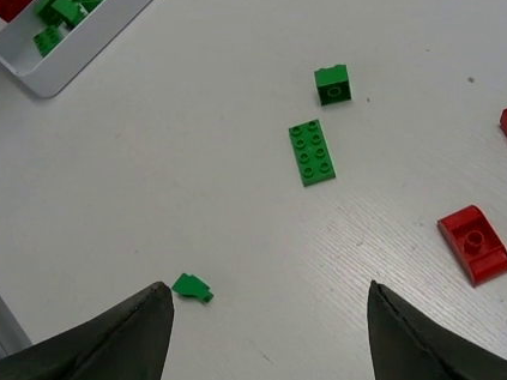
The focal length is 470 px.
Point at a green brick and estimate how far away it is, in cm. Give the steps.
Position in the image: (311, 151)
Opposite edges: (296, 157), (327, 148)
Span in pixels = √((327 - 296)² + (157 - 148)²) = 32 px
Actual span ≈ 3.1 cm
Depth = focal length · actual span / span in pixels = 470 · 3.1 / 32 = 45.5 cm
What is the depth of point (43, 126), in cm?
55.2
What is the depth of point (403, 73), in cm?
47.1
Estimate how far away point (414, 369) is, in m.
0.097
